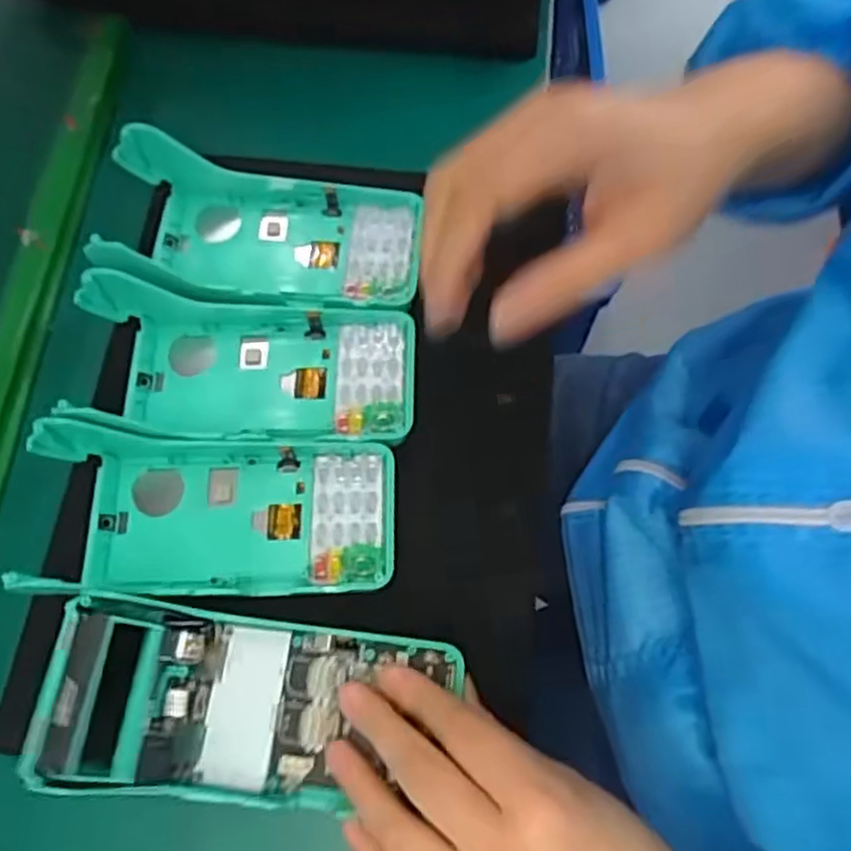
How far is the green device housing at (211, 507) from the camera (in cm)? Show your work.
Opposite edges: (26, 451), (395, 475)
Physical size: about 17.7 cm
Size in pixels = sqrt((395 - 26)^2 + (475 - 451)^2) = 370 px
Focal length: about 720 px
Distance = focal length * physical size / size in pixels = 720 * 17.7 / 370 = 34.4 cm
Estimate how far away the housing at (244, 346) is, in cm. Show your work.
Opposite edges: (73, 301), (413, 351)
Physical size: about 17.5 cm
Size in pixels = sqrt((413 - 73)^2 + (351 - 301)^2) = 344 px
Distance = focal length * physical size / size in pixels = 720 * 17.5 / 344 = 36.6 cm
